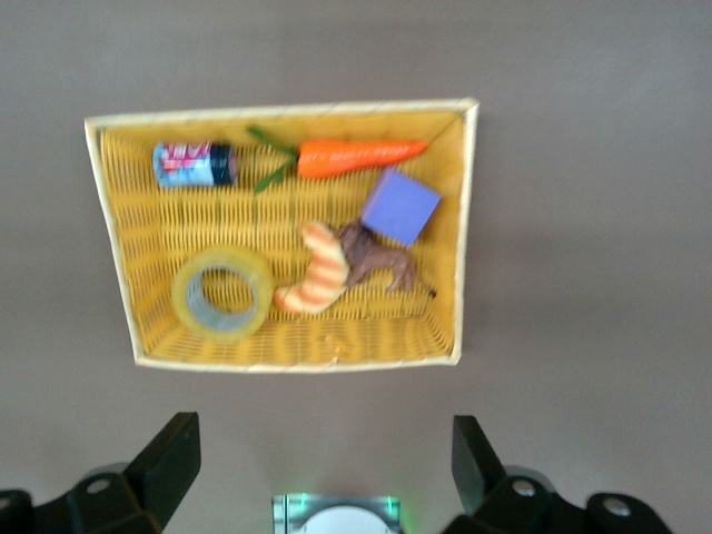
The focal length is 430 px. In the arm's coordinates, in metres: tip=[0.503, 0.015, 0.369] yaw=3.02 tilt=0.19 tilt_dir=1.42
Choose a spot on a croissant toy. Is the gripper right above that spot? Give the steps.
Croissant toy: at (314, 270)
Going straight down, the gripper lands at: (347, 229)
Offset right in the image ~ -0.040 m
Offset up in the image ~ -0.050 m
Image right, in the arm's axes = (cos(yaw), sin(yaw)) = (cos(3.02), sin(3.02)) = (-0.993, 0.121)
Image up, in the arm's axes = (-sin(yaw), cos(yaw)) = (-0.121, -0.993)
Move = offset right * image right + offset up * image up = -0.040 * (-0.993, 0.121) + (-0.050) * (-0.121, -0.993) = (0.046, 0.045) m
Goal = tip + move = (0.503, 0.015) + (0.046, 0.045) = (0.549, 0.060) m
Distance to move = sqrt(0.046**2 + 0.045**2) = 0.064 m
Lined up (within 0.02 m)? 0.064 >= 0.02, so no
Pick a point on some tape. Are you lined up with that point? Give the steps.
Tape: at (221, 293)
Going straight down, the gripper lands at: (347, 229)
Offset right in the image ~ -0.162 m
Offset up in the image ~ -0.087 m
Image right, in the arm's axes = (cos(yaw), sin(yaw)) = (cos(3.02), sin(3.02)) = (-0.993, 0.121)
Image up, in the arm's axes = (-sin(yaw), cos(yaw)) = (-0.121, -0.993)
Move = offset right * image right + offset up * image up = -0.162 * (-0.993, 0.121) + (-0.087) * (-0.121, -0.993) = (0.171, 0.067) m
Goal = tip + move = (0.503, 0.015) + (0.171, 0.067) = (0.674, 0.082) m
Distance to move = sqrt(0.171**2 + 0.067**2) = 0.184 m
Lined up (within 0.02 m)? 0.184 >= 0.02, so no
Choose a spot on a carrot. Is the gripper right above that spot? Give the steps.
Carrot: at (358, 155)
Going straight down, the gripper lands at: (347, 229)
Offset right in the image ~ 0.013 m
Offset up in the image ~ 0.082 m
Image right, in the arm's axes = (cos(yaw), sin(yaw)) = (cos(3.02), sin(3.02)) = (-0.993, 0.121)
Image up, in the arm's axes = (-sin(yaw), cos(yaw)) = (-0.121, -0.993)
Move = offset right * image right + offset up * image up = 0.013 * (-0.993, 0.121) + 0.082 * (-0.121, -0.993) = (-0.023, -0.080) m
Goal = tip + move = (0.503, 0.015) + (-0.023, -0.080) = (0.480, -0.065) m
Distance to move = sqrt((-0.023)**2 + (-0.080)**2) = 0.083 m
Lined up (within 0.02 m)? 0.083 >= 0.02, so no
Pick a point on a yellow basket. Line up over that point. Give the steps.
Yellow basket: at (116, 238)
Going straight down, the gripper lands at: (347, 229)
Offset right in the image ~ -0.250 m
Offset up in the image ~ 0.001 m
Image right, in the arm's axes = (cos(yaw), sin(yaw)) = (cos(3.02), sin(3.02)) = (-0.993, 0.121)
Image up, in the arm's axes = (-sin(yaw), cos(yaw)) = (-0.121, -0.993)
Move = offset right * image right + offset up * image up = -0.250 * (-0.993, 0.121) + 0.001 * (-0.121, -0.993) = (0.248, -0.031) m
Goal = tip + move = (0.503, 0.015) + (0.248, -0.031) = (0.751, -0.016) m
Distance to move = sqrt(0.248**2 + (-0.031)**2) = 0.250 m
Already lined up (within 0.02 m)? 0.250 >= 0.02, so no
